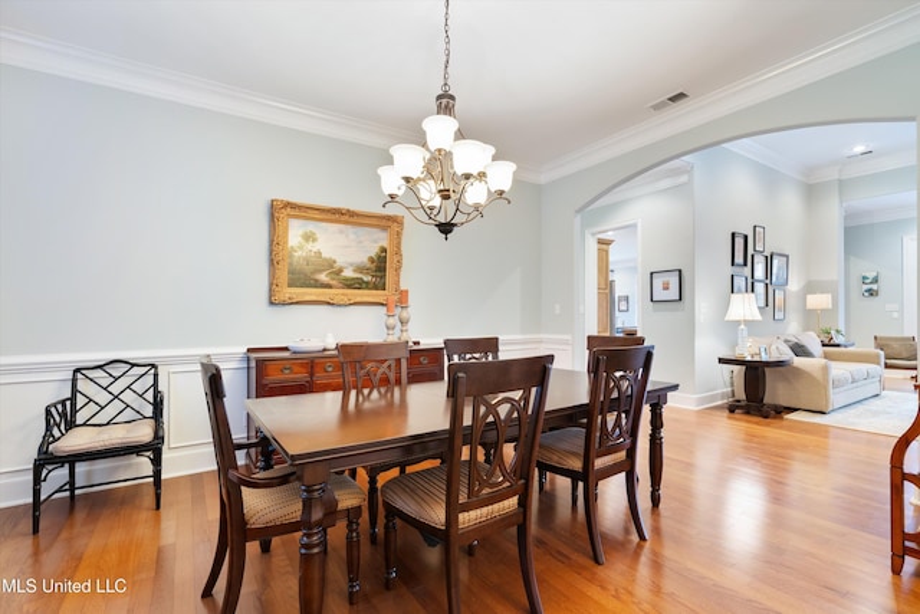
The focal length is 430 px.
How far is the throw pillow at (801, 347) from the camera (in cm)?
524.6
